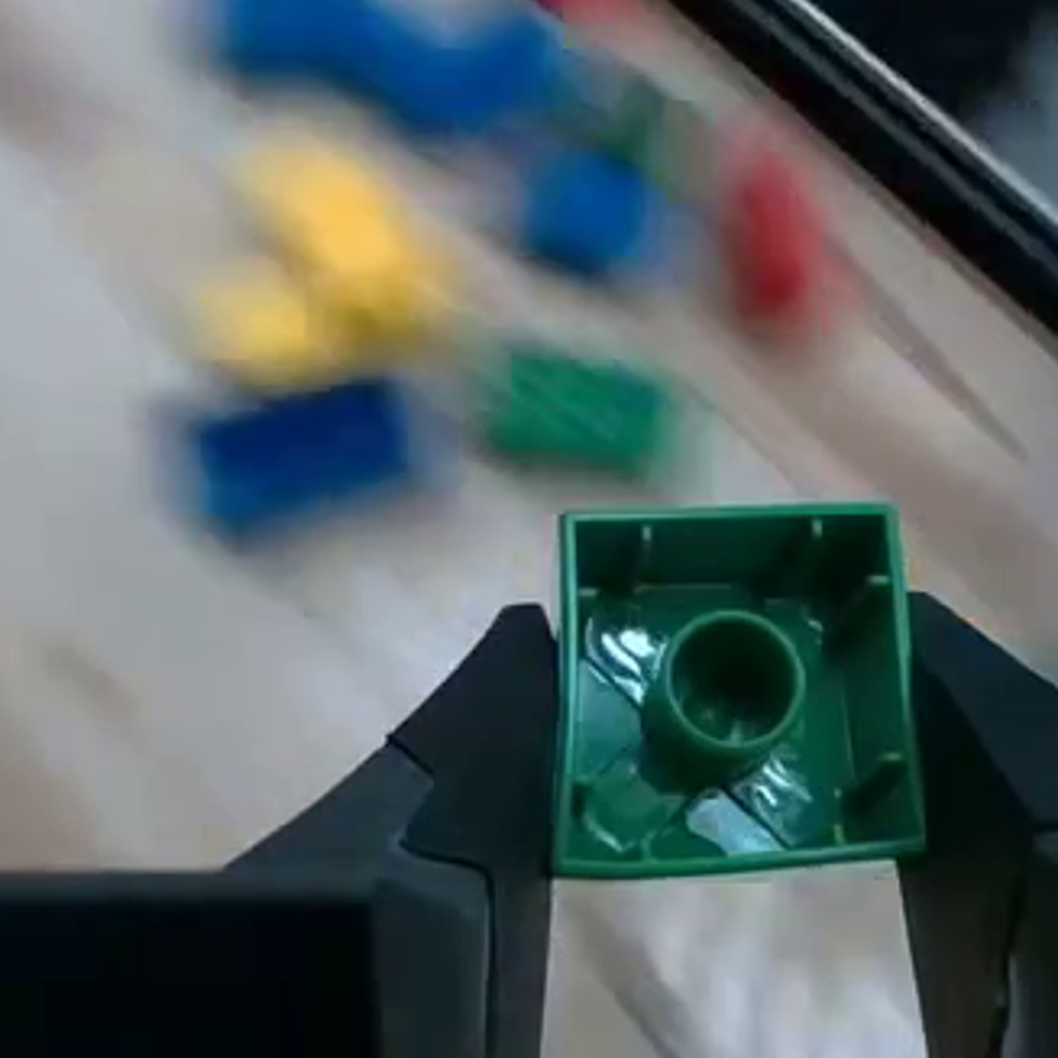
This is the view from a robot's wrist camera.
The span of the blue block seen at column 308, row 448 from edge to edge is 0.03 m.
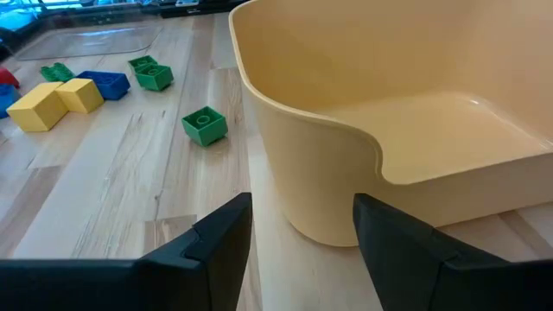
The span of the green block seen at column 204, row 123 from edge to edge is 0.04 m.
